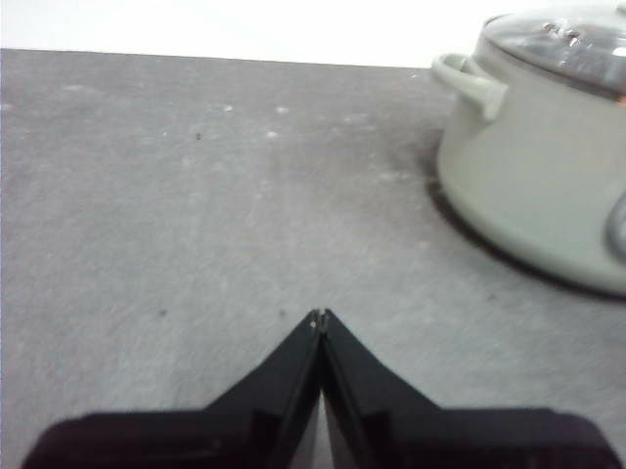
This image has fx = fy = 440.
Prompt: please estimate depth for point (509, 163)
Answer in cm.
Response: 30

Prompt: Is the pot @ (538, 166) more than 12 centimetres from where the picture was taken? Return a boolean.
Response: True

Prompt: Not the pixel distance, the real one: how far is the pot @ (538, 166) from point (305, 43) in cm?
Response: 52

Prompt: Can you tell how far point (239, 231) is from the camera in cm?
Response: 34

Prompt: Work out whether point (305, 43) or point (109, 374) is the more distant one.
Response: point (305, 43)

